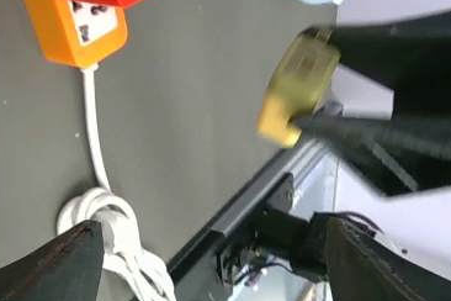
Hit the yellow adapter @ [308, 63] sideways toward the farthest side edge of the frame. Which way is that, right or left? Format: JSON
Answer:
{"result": "left"}
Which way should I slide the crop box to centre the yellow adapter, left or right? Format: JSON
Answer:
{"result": "right"}
